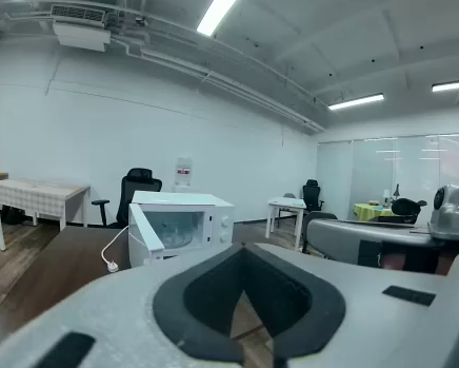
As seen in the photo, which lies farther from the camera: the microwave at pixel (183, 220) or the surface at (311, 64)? surface at (311, 64)
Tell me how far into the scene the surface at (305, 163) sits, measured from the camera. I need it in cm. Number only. 448.8
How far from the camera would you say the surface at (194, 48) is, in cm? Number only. 228.2
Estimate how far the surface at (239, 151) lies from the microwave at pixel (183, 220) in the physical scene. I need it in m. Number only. 2.634
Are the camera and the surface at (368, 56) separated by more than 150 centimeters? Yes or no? yes
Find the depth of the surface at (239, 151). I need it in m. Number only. 3.303
